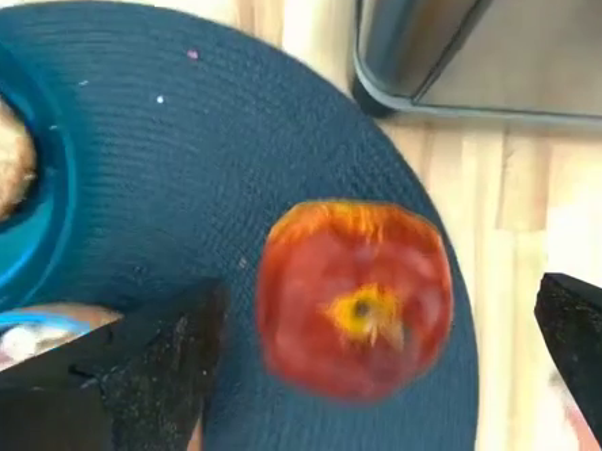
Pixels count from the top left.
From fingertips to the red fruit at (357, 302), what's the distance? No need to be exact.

I'd put it at 4 centimetres.

